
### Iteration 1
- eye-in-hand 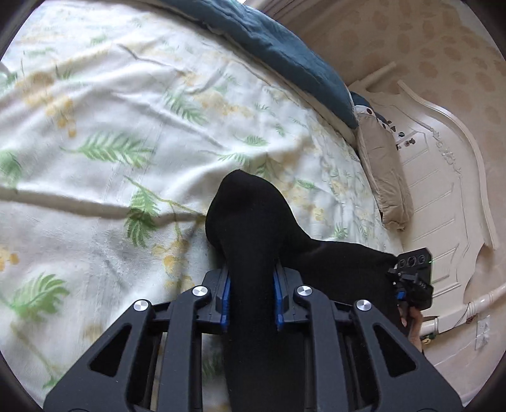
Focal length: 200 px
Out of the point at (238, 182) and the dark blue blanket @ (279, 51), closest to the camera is the point at (238, 182).

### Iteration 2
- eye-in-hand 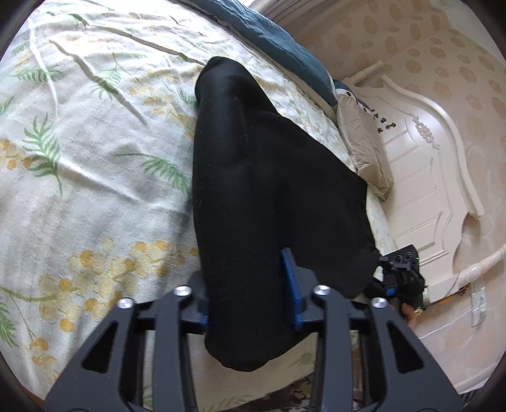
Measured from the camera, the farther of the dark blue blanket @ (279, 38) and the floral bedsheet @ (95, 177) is the dark blue blanket.
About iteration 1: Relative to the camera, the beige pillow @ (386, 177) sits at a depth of 0.554 m.
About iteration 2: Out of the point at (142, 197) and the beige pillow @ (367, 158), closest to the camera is the point at (142, 197).
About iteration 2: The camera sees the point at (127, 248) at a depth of 0.085 m.
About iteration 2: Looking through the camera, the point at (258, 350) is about 0.072 m away.
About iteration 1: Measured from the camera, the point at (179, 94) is 0.160 m away.
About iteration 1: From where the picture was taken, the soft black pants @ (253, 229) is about 0.107 m away.
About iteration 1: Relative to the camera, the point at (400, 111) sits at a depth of 0.789 m.
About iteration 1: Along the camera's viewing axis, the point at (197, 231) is 0.116 m out.
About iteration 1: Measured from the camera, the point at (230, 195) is 0.117 m away.
